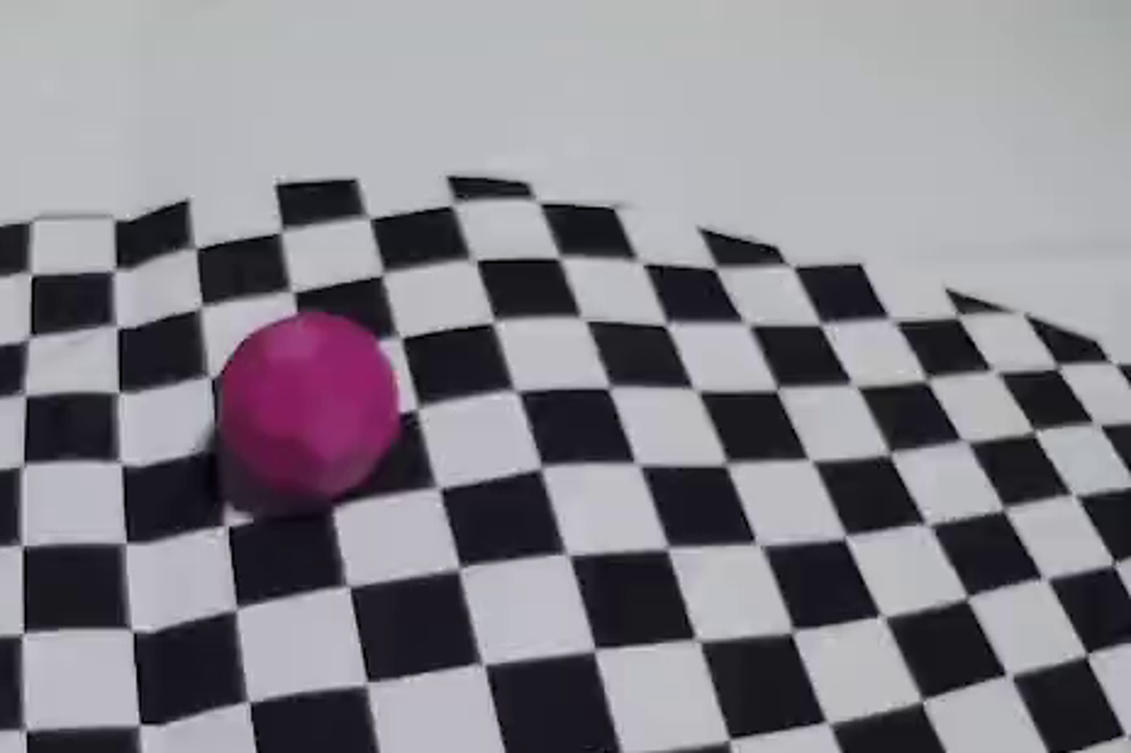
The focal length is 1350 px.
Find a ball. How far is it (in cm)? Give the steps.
Position in the image: (310, 400)
Edges: (309, 313), (309, 498)
Size in pixels = 498 - 313 = 185 px
Real size: about 3.3 cm
Distance from the camera = focal length * real size / size in pixels = 1350 * 3.3 / 185 = 24.1 cm
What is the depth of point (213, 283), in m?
0.29
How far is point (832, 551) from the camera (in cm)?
25.3
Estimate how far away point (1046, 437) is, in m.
0.28
